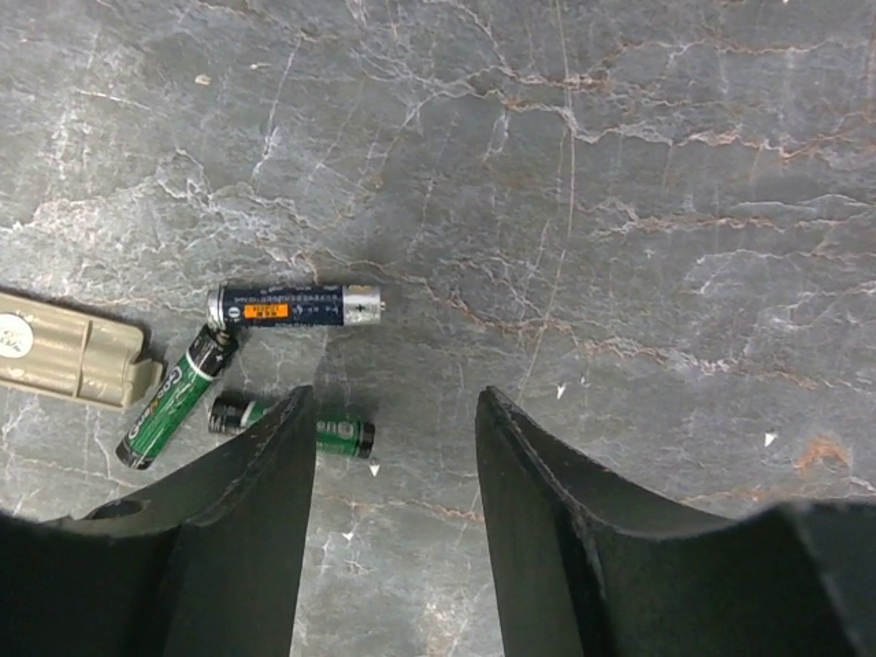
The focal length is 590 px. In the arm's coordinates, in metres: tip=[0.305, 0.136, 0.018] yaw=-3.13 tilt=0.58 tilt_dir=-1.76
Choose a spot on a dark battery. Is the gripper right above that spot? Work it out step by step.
Dark battery: at (314, 304)
Where the gripper would land: (390, 378)
Offset right in the image ≈ -0.020 m
Offset up in the image ≈ 0.024 m
Image right, in the arm's axes = (cos(yaw), sin(yaw)) = (cos(-3.13), sin(-3.13)) = (-1.000, -0.012)
Image up, in the arm's axes = (-sin(yaw), cos(yaw)) = (0.012, -1.000)
Move = offset right · image right + offset up · image up = -0.020 · (-1.000, -0.012) + 0.024 · (0.012, -1.000) = (0.020, -0.024) m
New position = tip + move = (0.305, 0.136) + (0.020, -0.024) = (0.325, 0.112) m
Distance to move = √(0.020² + (-0.024)²) = 0.031 m
Lined up (within 0.02 m)? 0.031 ≥ 0.02, so no
